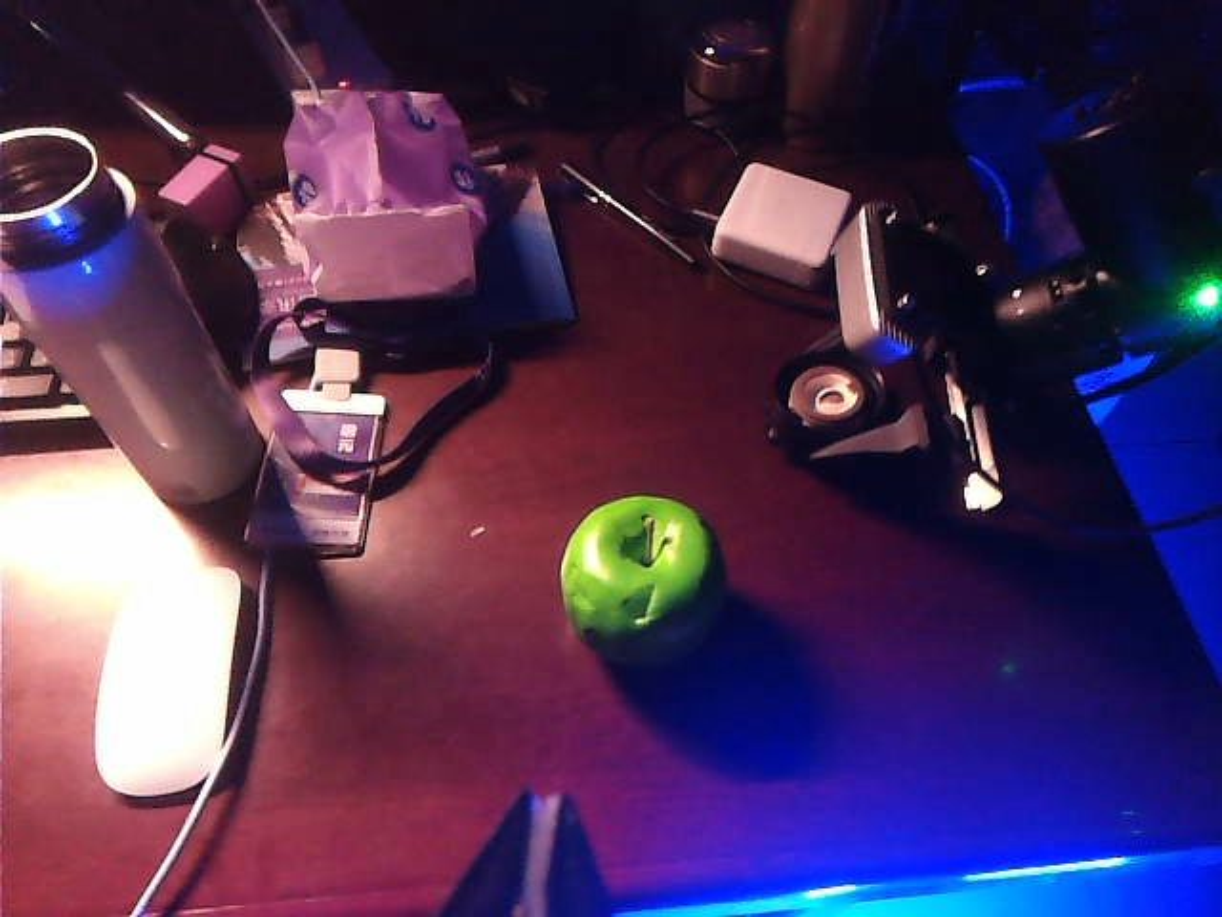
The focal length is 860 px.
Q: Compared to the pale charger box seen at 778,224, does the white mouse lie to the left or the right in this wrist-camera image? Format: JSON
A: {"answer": "left"}
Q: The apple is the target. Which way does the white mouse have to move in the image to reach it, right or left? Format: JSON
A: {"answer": "right"}
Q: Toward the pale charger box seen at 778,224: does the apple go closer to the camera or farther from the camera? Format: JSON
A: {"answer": "farther"}
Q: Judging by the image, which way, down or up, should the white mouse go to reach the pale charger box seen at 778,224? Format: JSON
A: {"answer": "up"}
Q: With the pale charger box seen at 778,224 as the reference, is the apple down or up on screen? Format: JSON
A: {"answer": "down"}
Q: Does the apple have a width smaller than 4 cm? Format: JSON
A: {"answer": false}
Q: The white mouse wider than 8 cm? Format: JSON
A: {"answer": false}
